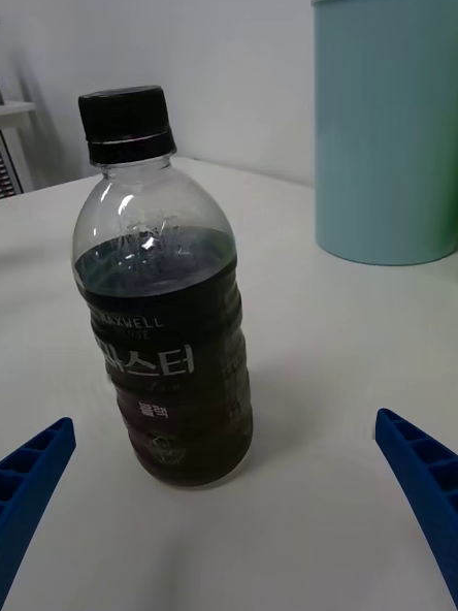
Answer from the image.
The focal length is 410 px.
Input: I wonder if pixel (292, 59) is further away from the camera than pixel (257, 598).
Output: Yes
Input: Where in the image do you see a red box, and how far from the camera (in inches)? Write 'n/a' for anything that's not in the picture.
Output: n/a
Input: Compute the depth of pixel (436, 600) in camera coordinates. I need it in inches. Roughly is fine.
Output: 6 in
